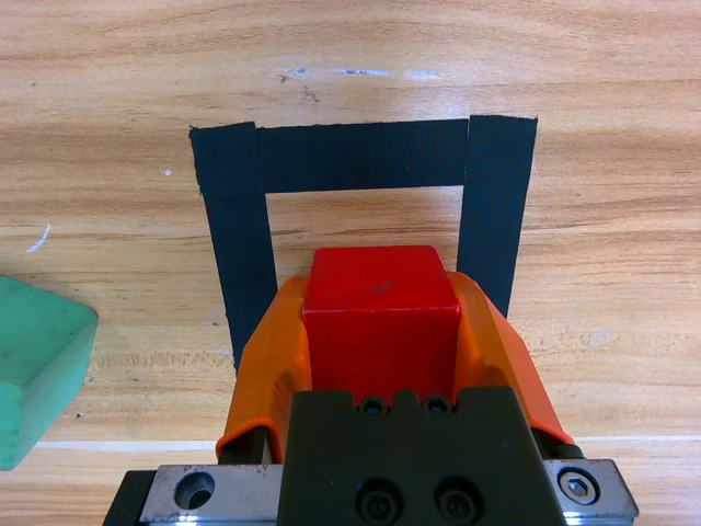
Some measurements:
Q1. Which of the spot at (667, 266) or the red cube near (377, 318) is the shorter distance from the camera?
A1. It looks like the red cube near (377, 318) is nearer.

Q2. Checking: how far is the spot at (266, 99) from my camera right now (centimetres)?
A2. Depth: 12.4 cm.

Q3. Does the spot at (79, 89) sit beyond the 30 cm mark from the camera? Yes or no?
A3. no

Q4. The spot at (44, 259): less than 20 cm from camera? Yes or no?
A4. yes

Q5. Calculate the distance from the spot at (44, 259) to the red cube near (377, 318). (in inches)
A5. Straight line: 4.8 in.

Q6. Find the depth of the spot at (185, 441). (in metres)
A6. Maybe 0.187 m.

